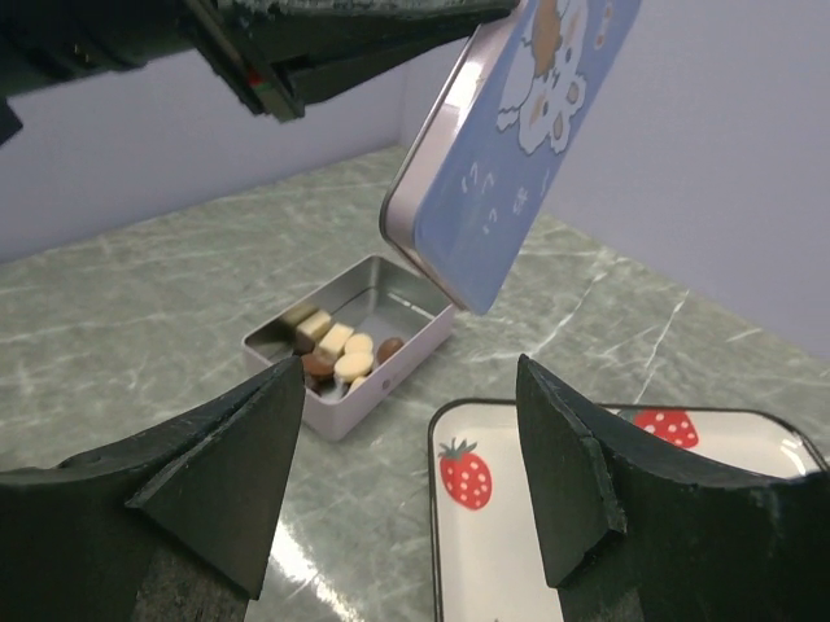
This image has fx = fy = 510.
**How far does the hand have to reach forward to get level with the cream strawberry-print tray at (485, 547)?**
0.023 metres

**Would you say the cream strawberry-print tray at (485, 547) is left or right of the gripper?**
Right

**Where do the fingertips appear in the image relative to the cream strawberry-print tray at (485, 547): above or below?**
Above

